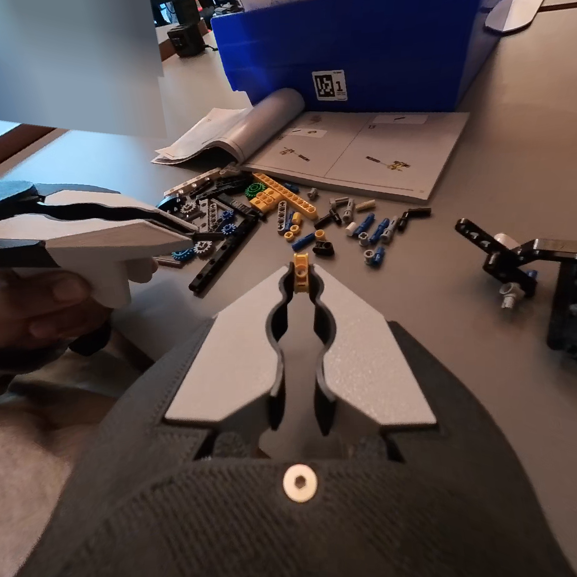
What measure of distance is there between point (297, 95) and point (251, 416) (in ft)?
1.210

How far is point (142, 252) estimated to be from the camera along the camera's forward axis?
15.0cm

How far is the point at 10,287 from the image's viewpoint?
16.4 centimetres

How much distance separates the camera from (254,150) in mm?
303

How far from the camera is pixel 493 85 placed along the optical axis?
0.902ft

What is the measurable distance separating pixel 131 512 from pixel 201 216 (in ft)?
0.837

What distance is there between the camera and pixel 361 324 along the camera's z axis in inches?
3.59

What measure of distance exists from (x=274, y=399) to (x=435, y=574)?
4.3 cm

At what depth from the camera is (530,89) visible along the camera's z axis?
0.832ft

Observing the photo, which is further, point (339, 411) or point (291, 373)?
point (291, 373)

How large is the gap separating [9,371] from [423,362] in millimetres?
280

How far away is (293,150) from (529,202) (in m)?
0.213

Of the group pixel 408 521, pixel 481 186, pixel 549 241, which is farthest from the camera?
pixel 481 186

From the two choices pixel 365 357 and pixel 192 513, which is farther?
pixel 365 357

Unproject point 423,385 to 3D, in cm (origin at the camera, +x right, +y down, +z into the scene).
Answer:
(3.6, 2.5, 7.0)

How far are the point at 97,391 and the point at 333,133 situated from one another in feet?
1.035

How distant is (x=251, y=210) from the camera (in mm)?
256

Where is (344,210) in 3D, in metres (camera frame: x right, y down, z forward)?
(0.046, -0.062, 0.221)

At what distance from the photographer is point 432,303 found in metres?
0.163

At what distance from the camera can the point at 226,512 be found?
0.046 metres

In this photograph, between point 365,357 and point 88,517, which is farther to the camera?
point 365,357

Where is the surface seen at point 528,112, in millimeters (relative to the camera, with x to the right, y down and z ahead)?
(213, -155, 236)

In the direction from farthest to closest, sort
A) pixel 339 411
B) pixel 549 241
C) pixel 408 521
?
pixel 549 241, pixel 339 411, pixel 408 521
